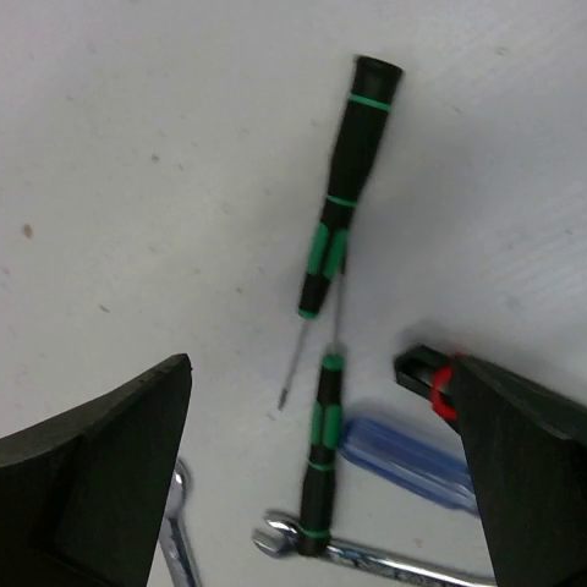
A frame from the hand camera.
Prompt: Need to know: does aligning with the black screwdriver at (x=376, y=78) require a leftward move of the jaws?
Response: No.

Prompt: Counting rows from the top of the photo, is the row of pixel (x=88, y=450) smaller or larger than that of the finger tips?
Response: Larger.

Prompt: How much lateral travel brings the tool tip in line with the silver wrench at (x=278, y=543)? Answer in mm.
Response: 21 millimeters left.

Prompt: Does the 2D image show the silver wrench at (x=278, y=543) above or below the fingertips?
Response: Below.

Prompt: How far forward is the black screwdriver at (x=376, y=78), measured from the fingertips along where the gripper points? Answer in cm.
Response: About 8.4 centimeters.

